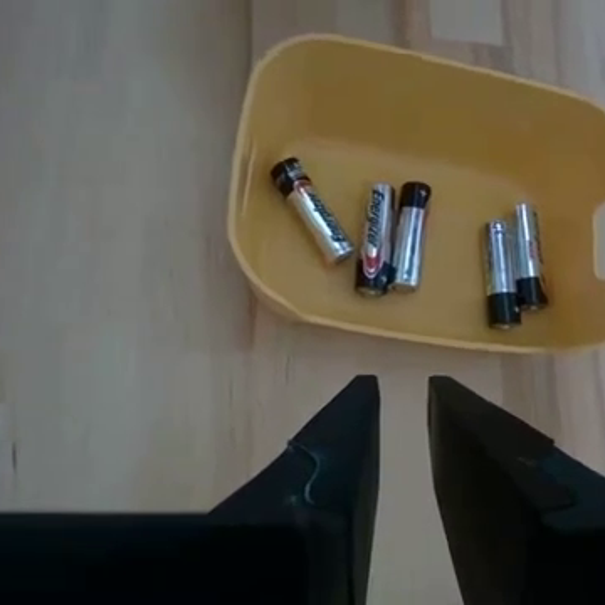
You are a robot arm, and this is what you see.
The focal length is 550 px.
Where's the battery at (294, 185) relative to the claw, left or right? left
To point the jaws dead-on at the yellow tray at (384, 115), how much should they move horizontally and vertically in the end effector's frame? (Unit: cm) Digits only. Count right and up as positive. 0.5, 5.1
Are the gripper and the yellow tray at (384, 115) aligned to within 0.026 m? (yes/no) No
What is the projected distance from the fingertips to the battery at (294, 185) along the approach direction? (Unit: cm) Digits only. 14.1
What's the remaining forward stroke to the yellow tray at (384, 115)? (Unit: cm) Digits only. 15.4
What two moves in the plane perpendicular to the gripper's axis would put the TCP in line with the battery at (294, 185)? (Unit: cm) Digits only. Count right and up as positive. -3.3, 2.2
